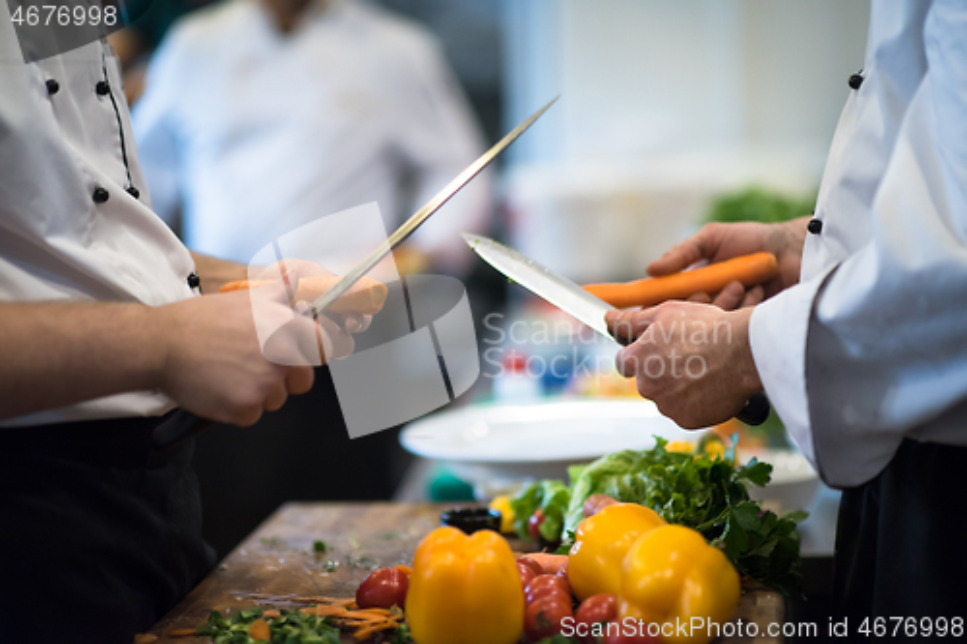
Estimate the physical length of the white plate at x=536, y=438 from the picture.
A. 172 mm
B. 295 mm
B. 295 mm
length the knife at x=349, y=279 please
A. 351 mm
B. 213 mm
A. 351 mm
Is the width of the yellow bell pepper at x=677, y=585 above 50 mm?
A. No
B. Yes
B. Yes
